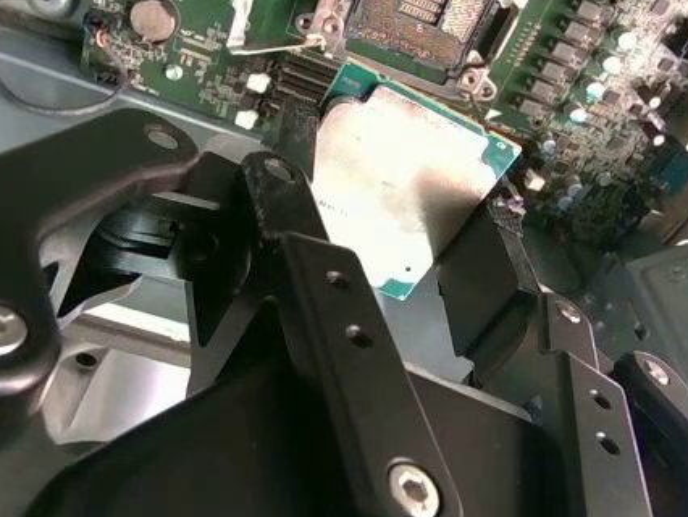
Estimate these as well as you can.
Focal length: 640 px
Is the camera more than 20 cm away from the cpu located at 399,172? No
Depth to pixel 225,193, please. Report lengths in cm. 11.2
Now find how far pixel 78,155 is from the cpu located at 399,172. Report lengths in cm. 7.3
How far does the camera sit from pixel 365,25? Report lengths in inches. 11.3
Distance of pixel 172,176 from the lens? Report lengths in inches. 4.0
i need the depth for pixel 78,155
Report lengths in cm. 9.1
